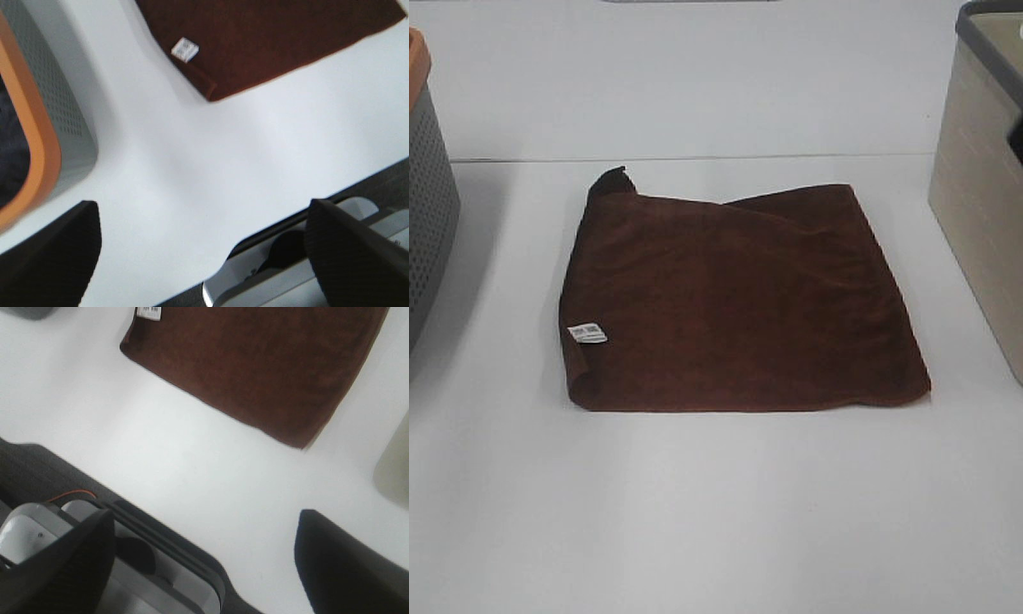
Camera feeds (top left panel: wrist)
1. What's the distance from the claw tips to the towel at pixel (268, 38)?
14.3 inches
